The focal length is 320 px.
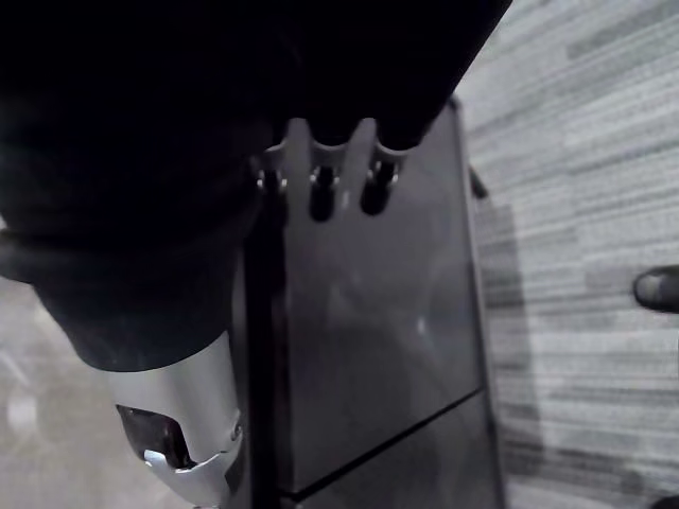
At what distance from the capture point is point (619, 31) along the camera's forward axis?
0.519m

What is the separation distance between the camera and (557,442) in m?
0.532

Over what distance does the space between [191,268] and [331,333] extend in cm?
15.9

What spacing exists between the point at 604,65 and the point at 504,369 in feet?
1.812

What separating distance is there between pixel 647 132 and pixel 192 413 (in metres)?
0.703

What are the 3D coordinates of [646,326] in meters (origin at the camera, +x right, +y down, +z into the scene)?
(0.468, 0.090, 0.468)

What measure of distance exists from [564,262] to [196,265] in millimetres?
644

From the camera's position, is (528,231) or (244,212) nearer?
(244,212)

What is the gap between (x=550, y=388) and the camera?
0.546 metres

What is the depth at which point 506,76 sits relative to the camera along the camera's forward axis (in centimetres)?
63.9

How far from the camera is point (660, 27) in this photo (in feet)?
1.565

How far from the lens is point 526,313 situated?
0.581m

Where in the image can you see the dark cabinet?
[361, 350]

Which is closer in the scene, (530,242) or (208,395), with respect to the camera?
(208,395)

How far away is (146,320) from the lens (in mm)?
62

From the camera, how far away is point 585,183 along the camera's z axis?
21.12 inches

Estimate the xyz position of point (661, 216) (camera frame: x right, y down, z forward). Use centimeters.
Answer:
(48.8, -7.1, 46.5)

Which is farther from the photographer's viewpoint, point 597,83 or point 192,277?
point 597,83
